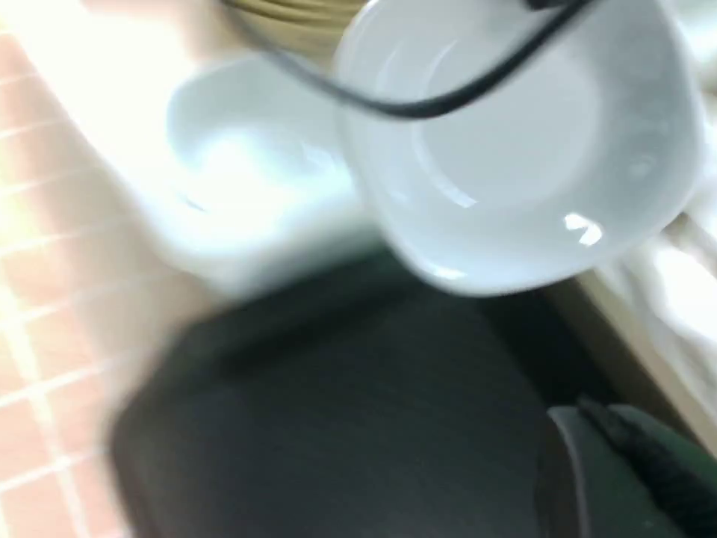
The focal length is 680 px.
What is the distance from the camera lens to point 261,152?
424mm

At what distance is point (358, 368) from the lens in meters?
0.433

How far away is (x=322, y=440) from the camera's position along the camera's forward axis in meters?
0.408

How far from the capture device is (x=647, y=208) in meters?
0.267

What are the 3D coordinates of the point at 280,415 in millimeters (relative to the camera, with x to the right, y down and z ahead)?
(-48, 89, 410)

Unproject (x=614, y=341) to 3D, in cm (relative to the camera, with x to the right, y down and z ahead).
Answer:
(15.2, 4.3, 40.6)

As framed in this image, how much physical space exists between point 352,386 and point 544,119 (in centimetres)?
21.2

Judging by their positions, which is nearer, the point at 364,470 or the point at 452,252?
the point at 452,252

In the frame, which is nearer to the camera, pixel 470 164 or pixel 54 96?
pixel 470 164

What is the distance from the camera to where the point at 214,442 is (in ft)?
1.300

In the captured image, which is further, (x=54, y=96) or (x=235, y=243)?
(x=54, y=96)

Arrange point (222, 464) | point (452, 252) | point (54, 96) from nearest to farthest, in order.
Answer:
1. point (452, 252)
2. point (222, 464)
3. point (54, 96)

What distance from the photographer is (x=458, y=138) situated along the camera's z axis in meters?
0.288

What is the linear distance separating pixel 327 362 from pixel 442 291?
97 mm

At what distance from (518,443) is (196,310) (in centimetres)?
22.3

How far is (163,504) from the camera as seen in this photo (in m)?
0.377

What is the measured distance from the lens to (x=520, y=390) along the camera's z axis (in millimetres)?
446

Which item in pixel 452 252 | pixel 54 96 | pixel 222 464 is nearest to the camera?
pixel 452 252

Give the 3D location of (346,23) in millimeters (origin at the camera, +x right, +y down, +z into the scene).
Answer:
(-8, -162, 451)

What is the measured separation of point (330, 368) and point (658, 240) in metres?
0.221

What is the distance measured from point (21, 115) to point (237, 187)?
195 millimetres

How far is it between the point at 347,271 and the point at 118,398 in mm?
161

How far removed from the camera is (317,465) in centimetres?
40.1
